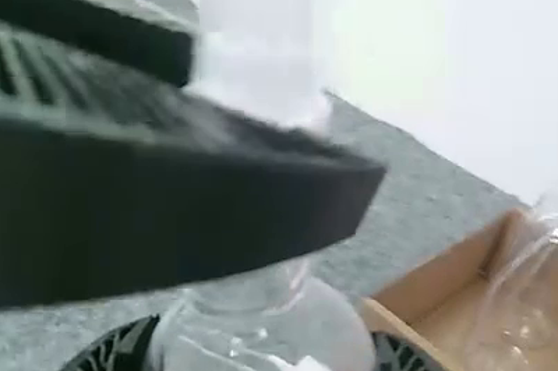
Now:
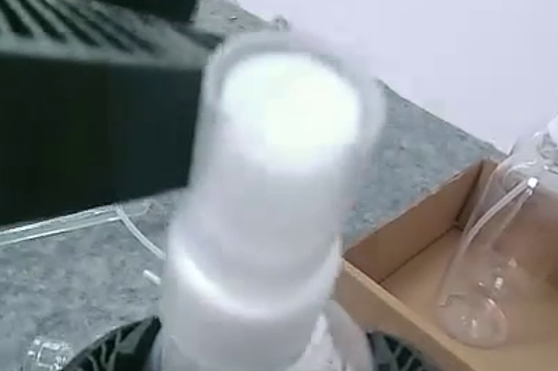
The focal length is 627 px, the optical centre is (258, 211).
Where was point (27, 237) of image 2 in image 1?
hidden
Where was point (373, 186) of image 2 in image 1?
[400, 233]
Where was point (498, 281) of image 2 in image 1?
[524, 329]
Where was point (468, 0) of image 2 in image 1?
[494, 59]
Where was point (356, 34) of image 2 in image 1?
[385, 87]
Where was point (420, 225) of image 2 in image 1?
[447, 272]
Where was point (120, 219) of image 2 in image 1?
hidden
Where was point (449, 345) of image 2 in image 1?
out of view
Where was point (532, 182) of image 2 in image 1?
out of view
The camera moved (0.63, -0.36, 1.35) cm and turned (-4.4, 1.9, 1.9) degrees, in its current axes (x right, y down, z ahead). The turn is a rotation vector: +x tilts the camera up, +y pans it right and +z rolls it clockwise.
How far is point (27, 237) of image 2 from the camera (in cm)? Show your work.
In image 1: hidden, so can't triangulate
Depth by eye ≈ 31.1 cm
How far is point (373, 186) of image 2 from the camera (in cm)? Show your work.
In image 1: (400, 233)
Lens distortion: small
Without the rotation = (400, 233) rotated by (4.4, -1.9, -1.9) degrees = (378, 180)
Shift in y = 180 − 186 = -6 px, too small to triangulate
Depth by eye ≈ 40.6 cm
